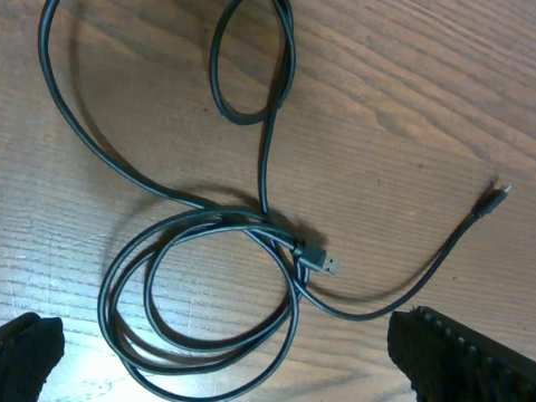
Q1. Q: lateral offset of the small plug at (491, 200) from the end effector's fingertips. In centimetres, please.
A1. right 21.4

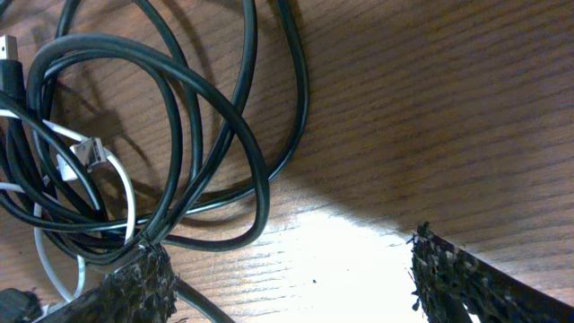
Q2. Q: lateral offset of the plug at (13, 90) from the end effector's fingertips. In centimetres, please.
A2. left 12.5

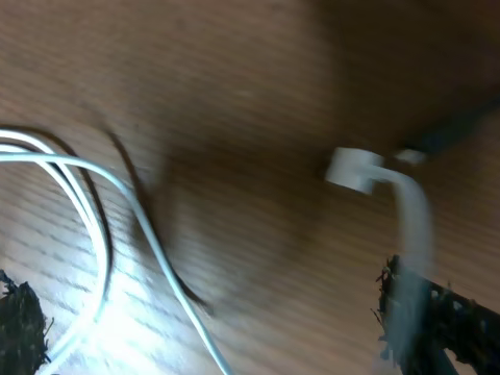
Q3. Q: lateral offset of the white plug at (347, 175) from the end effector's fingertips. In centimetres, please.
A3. right 6.0

